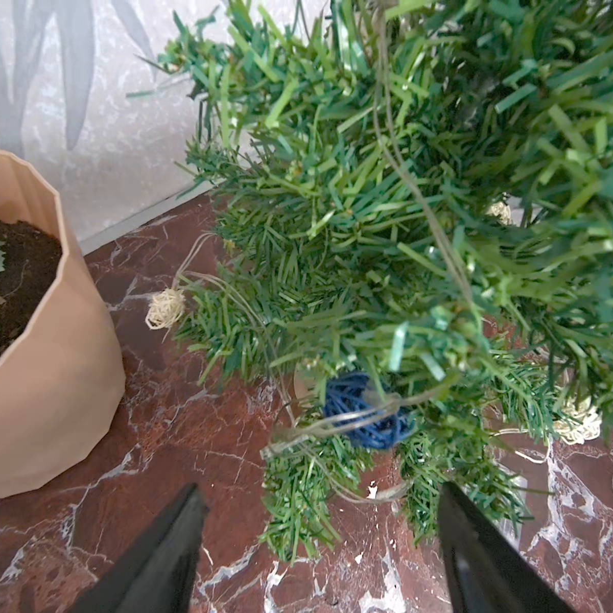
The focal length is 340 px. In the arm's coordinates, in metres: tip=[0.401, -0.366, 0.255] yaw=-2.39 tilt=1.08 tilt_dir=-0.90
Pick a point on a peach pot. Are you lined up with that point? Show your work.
Peach pot: pixel (26, 420)
Going straight down, the gripper lands at: (291, 526)
Gap right in the picture ≈ -0.149 m
Gap up in the picture ≈ 0.047 m
Picture right, in the arm's axes = (cos(yaw), sin(yaw)) = (cos(-2.39), sin(-2.39)) = (-0.731, -0.683)
Picture up, in the arm's axes = (-sin(yaw), cos(yaw)) = (0.683, -0.731)
Move = gap right × picture right + gap up × picture up = -0.149 × (-0.731, -0.683) + 0.047 × (0.683, -0.731) = (0.141, 0.067) m
Target = tip + move = (0.401, -0.366) + (0.141, 0.067) = (0.542, -0.299) m
Length of the move = √(0.141² + 0.067²) = 0.156 m
Lined up (within 0.02 m)? 0.156 ≥ 0.02, so no
